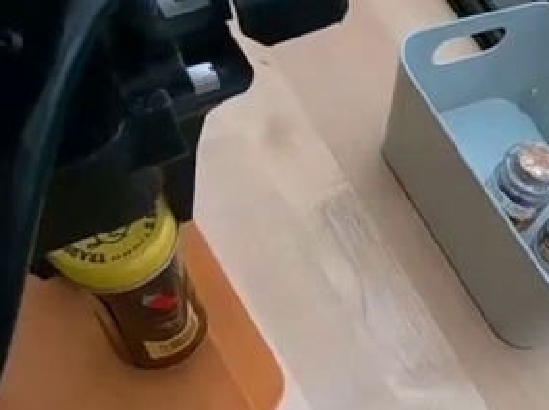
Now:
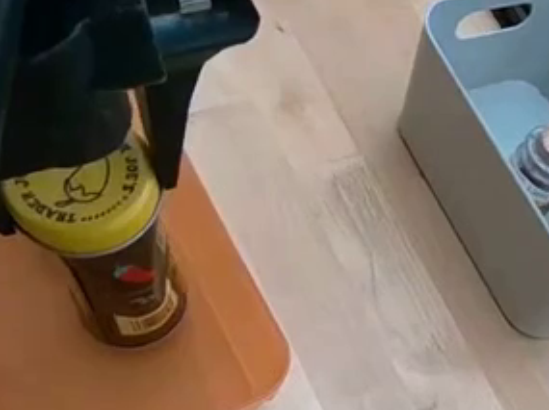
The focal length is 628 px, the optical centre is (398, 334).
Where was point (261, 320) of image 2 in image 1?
[258, 345]
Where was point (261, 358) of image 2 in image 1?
[259, 381]
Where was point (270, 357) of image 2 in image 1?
[268, 379]
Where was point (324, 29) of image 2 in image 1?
[308, 60]
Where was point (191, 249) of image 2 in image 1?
[189, 280]
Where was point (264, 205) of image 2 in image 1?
[257, 234]
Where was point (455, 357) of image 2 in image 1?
[445, 370]
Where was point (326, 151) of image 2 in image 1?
[314, 178]
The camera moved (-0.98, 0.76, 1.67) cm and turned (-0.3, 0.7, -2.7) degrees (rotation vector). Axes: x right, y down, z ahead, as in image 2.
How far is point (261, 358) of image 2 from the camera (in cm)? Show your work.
Match in image 1: (259, 381)
Lens distortion: small
With the camera's turn undone = (259, 381) rotated by (0.3, -0.7, 2.7) degrees = (249, 371)
Disparity in y = 371 - 358 = 13 px
Pixels from centre = 371 - 334 = 37 px
Depth = (focal length * move down - pixels from centre * move ahead) / disparity = (628 * 0.76 - 37 * 1.67) / 13 = (477.28 - 61.79) / 13 = 415.49 / 13 = 32.0 cm
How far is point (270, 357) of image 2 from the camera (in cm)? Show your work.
Match in image 1: (268, 379)
Lens distortion: small
With the camera's turn undone = (268, 379) rotated by (0.3, -0.7, 2.7) degrees = (258, 369)
Disparity in x = 258 - 270 = -12 px
Pixels from centre = 258 - 398 = -140 px
Depth = (focal length * move right - pixels from centre * move ahead) / disparity = (628 * (-0.98) - (-140) * 1.67) / (-12) = (-615.44 - (-233.8)) / (-12) = -381.64 / (-12) = 31.8 cm
